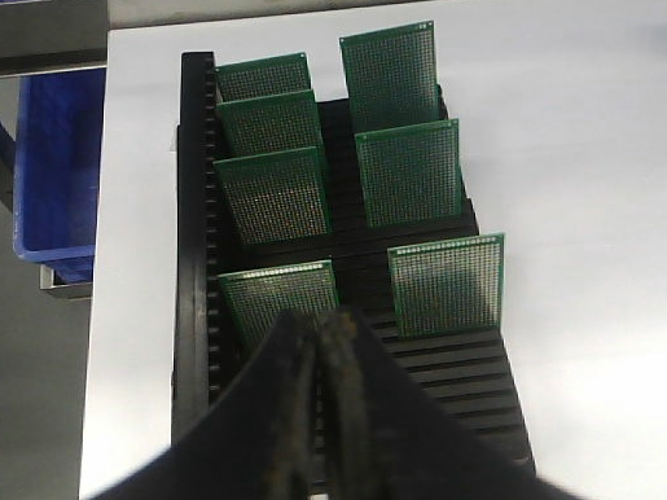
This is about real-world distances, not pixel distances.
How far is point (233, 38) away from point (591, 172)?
299mm

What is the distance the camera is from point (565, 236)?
441 mm

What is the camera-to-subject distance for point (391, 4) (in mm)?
536

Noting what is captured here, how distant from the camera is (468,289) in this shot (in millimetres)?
353

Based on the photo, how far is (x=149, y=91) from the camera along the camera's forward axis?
1.613 ft

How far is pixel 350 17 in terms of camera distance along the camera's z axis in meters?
0.527

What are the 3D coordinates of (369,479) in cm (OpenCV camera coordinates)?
(0.4, 2.6, 7.3)

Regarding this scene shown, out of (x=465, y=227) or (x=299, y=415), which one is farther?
(x=465, y=227)

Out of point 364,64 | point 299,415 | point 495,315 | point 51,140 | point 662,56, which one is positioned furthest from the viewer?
point 51,140

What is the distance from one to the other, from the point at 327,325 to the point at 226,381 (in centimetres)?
21.9

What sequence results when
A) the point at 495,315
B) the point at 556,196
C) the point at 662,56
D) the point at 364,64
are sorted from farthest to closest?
the point at 662,56
the point at 556,196
the point at 364,64
the point at 495,315

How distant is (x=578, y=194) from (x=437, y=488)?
42.9 cm

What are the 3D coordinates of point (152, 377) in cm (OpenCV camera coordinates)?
(-11.2, 7.8, 39.7)

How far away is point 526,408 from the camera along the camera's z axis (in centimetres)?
39.3

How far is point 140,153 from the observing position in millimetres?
467

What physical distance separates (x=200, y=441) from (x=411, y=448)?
0.024 meters

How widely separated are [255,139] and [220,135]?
0.081ft

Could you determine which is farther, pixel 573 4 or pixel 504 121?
pixel 573 4

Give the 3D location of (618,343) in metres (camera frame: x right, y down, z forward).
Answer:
(0.177, 0.058, 0.409)

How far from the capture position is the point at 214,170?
362mm

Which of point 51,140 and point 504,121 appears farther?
point 51,140

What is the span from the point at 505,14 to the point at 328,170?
228mm

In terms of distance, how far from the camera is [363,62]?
401 mm
